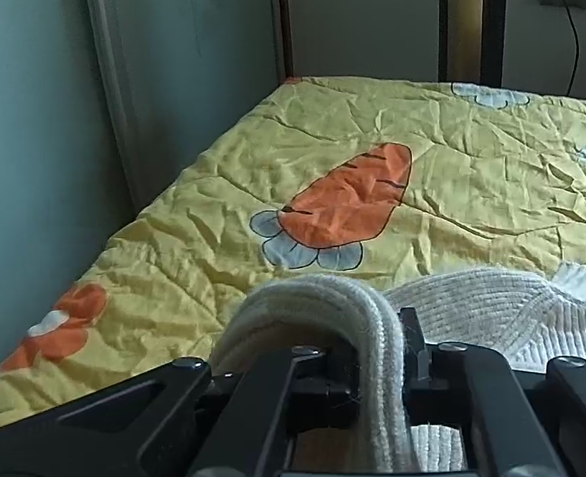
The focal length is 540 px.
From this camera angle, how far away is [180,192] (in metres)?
0.501

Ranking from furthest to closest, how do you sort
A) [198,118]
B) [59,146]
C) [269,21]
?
[269,21]
[198,118]
[59,146]

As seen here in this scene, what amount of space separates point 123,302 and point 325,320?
0.289 metres

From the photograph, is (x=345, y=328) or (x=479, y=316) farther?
(x=479, y=316)

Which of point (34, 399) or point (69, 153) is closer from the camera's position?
point (34, 399)

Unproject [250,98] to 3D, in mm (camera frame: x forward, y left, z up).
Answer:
(1391, 117, 366)

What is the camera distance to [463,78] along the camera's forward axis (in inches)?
38.22

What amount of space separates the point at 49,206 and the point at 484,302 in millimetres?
688

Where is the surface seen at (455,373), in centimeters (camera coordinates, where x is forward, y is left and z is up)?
(9.5, -2.9, -2.6)

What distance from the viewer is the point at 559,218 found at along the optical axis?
0.423 metres

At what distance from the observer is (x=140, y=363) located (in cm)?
32.5

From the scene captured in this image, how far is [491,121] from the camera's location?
593 millimetres

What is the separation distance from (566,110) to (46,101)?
0.744 meters

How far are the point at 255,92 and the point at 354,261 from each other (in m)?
1.102

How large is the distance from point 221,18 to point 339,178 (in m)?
0.834

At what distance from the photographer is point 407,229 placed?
42.7cm

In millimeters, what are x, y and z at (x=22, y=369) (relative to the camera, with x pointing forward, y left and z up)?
(329, 188, -91)

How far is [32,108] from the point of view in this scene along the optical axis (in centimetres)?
71.8

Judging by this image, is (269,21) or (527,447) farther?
(269,21)

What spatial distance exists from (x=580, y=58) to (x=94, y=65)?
3.959 ft

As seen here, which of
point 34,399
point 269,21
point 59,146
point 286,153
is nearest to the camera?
point 34,399

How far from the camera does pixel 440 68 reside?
1010mm

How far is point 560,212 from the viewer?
0.430 meters
